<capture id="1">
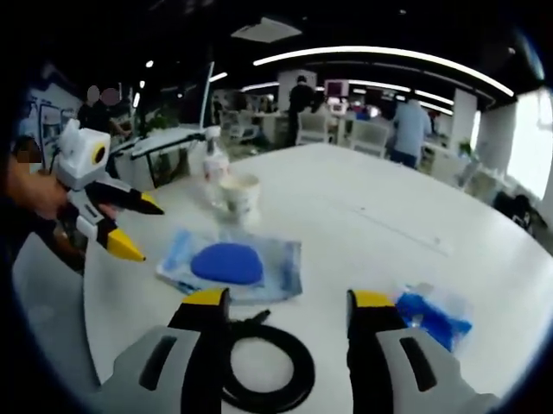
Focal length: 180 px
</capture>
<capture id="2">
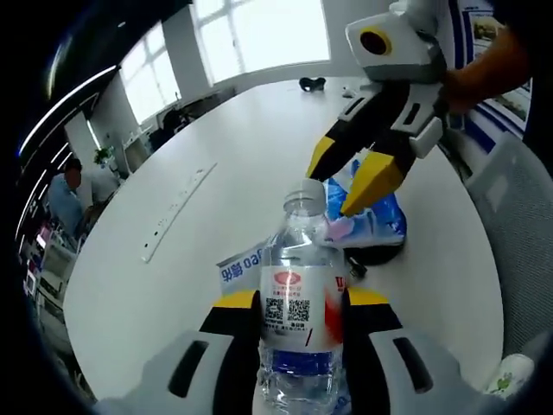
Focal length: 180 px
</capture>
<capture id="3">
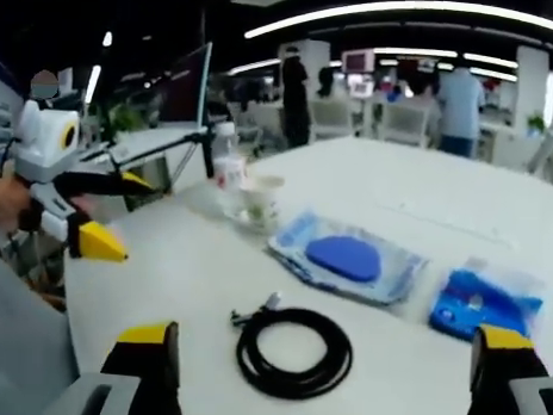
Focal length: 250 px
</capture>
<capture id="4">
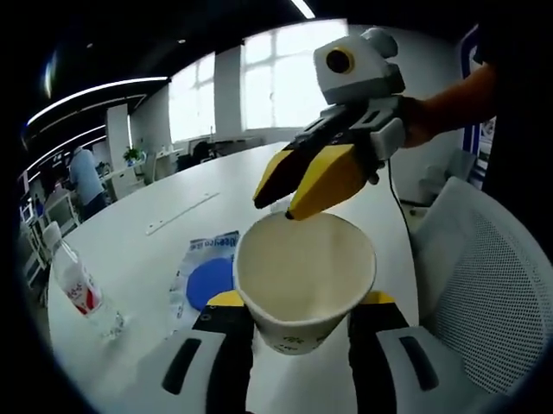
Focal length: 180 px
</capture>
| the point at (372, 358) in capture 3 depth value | 19.6 cm. |
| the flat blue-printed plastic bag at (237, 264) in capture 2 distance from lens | 20.1 cm. |
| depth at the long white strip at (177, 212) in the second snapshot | 32.3 cm. |
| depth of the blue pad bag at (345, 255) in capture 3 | 32.9 cm. |
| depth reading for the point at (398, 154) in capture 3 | 82.2 cm. |
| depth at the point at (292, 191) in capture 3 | 57.8 cm. |
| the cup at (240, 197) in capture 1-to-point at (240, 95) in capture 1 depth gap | 430.1 cm. |
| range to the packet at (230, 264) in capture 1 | 24.6 cm. |
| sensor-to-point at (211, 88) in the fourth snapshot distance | 262.9 cm. |
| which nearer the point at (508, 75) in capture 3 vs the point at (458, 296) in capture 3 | The point at (458, 296) in capture 3. |
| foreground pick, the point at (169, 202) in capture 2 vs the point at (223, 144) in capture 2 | The point at (169, 202) in capture 2. |
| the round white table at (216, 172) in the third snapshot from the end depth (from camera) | 39.2 cm. |
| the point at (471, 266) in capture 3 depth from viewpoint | 20.9 cm. |
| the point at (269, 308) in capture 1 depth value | 20.0 cm. |
